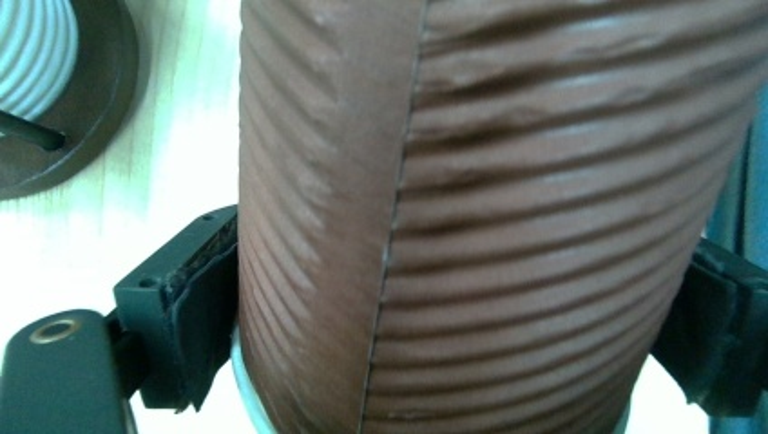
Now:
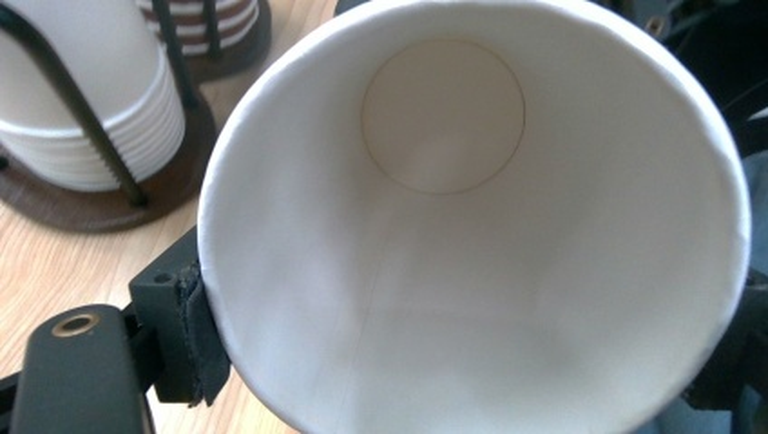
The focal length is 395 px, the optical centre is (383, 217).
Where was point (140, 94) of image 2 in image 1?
out of view
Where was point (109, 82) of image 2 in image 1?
out of view
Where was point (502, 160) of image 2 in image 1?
out of view
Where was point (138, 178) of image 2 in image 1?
[31, 113]
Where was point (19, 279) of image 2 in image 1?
out of view
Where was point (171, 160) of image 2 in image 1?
[73, 73]
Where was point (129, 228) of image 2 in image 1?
[64, 180]
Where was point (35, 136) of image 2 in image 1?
out of view
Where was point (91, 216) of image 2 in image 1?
[2, 176]
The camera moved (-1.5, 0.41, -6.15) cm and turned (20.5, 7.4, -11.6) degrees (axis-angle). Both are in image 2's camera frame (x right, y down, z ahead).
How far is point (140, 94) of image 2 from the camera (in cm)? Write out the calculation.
Match in image 1: out of view, so can't triangulate
Estimated depth ≈ 16.4 cm
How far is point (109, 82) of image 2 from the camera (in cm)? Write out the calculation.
Match in image 1: out of view, so can't triangulate
Estimated depth ≈ 14.9 cm
